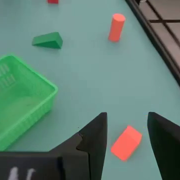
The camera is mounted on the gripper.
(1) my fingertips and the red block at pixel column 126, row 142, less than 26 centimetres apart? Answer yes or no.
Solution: Yes.
